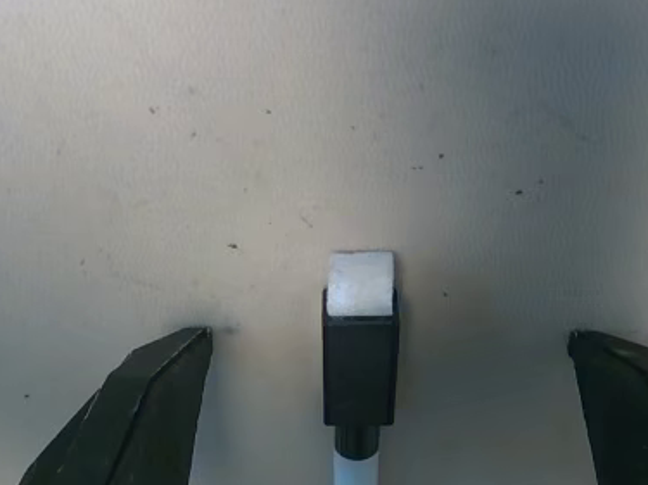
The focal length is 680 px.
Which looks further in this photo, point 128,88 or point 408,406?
point 408,406

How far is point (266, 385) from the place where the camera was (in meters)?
0.120

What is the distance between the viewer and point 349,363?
0.112 m

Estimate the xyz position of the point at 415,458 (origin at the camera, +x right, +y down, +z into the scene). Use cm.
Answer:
(1.8, 4.2, 12.9)

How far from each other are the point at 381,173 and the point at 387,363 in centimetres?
3.3

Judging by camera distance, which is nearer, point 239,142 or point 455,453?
point 239,142

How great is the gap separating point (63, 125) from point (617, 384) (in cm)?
9.0

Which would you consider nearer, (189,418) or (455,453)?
(189,418)

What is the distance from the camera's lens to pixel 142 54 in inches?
3.62

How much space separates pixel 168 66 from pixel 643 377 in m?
0.079

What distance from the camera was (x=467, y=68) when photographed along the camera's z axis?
9.2 cm

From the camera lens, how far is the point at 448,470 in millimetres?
131

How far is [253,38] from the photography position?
9.1cm

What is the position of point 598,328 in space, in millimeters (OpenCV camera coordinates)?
(46, 15, 113)

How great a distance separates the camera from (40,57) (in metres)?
0.092

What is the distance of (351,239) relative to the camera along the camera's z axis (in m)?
0.105

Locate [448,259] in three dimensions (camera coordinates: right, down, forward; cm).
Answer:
(2.0, 0.3, 10.7)

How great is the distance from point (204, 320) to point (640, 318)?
0.073 meters

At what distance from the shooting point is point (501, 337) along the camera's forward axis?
0.376 feet
